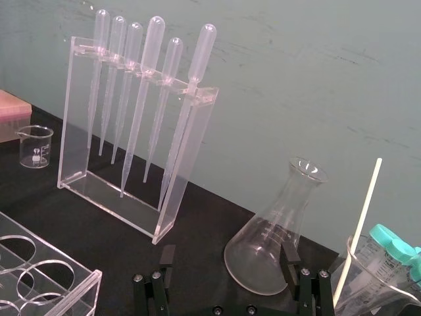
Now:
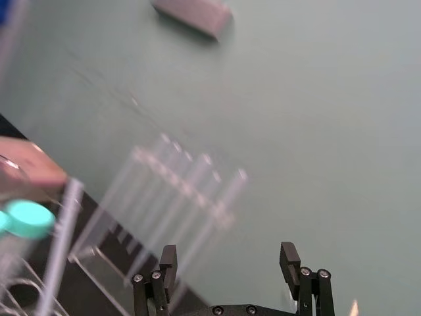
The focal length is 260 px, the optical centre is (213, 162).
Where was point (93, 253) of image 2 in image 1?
[81, 175]
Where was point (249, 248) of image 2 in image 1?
[259, 139]
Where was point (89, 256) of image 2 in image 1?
[77, 178]
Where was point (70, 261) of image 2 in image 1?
[59, 187]
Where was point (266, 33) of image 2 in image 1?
out of view
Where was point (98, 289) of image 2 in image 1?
[96, 207]
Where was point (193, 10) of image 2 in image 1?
out of view
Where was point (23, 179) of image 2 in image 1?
out of view
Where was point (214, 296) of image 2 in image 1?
[234, 193]
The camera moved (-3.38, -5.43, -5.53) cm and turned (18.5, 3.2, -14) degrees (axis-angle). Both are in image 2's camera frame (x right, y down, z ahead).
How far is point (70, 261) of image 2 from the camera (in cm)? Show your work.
Same point in image 1: (59, 187)
Lens distortion: small
Corrected for the turn = (59, 187) rotated by (-18.5, -3.2, 14) degrees = (15, 234)
Shift in x = 15 - 70 = -55 px
Pixels from centre = 15 - 213 = -198 px
Depth = (focal length * move right - pixels from centre * move ahead) / shift = (260 * (-3.38) - (-198) * (-5.53)) / (-55) = (-878.8 - 1094.94) / (-55) = -1973.74 / (-55) = 35.9 cm
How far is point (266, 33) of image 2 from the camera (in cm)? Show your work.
Same point in image 1: out of view, so can't triangulate
Estimated depth: about 73.1 cm
